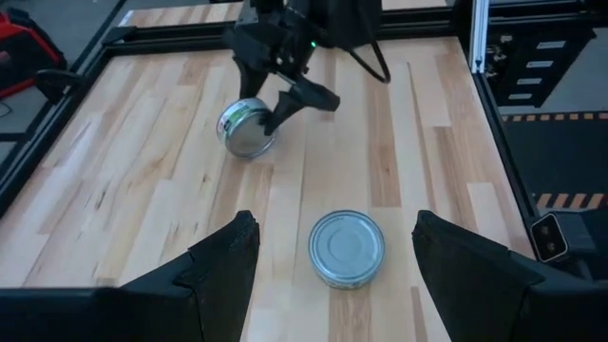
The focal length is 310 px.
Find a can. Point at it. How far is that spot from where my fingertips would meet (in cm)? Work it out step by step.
Where the fingertips would meet: pixel (335, 227), depth ≈ 11.0 cm
Can: pixel (347, 249), depth ≈ 34.5 cm
Forward = object depth − fingertip depth = 34.5 − 11.0 = 23.5 cm
Right of the fingertips ≈ 3.5 cm
Down from the fingertips ≈ 6.6 cm
Total distance = √(forward² + right² + down²) = √(23.5² + 3.5² + 6.6²) = 24.7 cm
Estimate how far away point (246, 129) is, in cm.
42.8
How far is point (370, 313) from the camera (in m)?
0.34
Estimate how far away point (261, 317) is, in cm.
34.4
